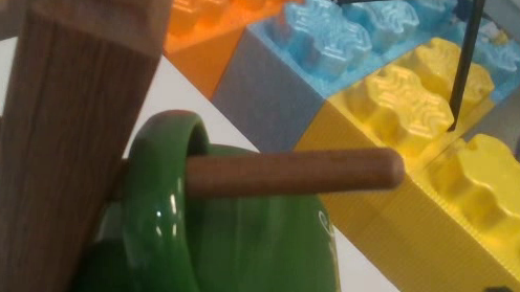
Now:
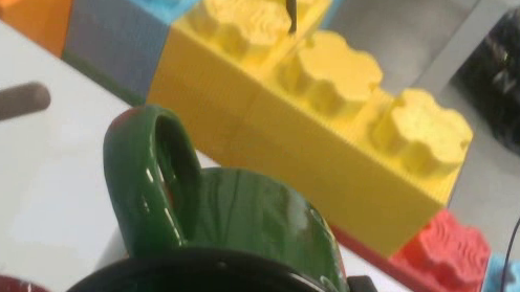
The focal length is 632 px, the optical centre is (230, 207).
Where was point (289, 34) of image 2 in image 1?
[449, 131]
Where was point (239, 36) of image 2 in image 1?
[397, 123]
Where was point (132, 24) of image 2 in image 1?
[285, 92]
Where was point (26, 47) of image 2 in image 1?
[192, 97]
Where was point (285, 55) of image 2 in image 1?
[440, 153]
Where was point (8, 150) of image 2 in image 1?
hidden
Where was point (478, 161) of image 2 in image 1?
out of view
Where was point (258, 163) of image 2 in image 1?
[386, 260]
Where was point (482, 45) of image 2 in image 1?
out of view
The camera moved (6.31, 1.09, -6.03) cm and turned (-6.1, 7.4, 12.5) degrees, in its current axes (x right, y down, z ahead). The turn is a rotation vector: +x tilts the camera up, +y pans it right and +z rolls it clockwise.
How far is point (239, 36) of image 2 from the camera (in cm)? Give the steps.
Same point in image 1: (397, 123)
Lens distortion: small
Without the rotation = (397, 123) rotated by (6.1, -7.4, -12.5) degrees = (286, 31)
Shift in x = 286 - 239 = 47 px
Pixels from centre = 286 - 230 = 56 px
Depth = (focal length · move right - pixels from centre · move ahead) / shift = (632 · 6.31 - 56 · (-6.03)) / 47 = (3987.92 - (-337.68)) / 47 = 4325.6 / 47 = 92.0 cm
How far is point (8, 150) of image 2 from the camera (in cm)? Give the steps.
Same point in image 1: hidden, so can't triangulate
Depth ≈ 55.9 cm
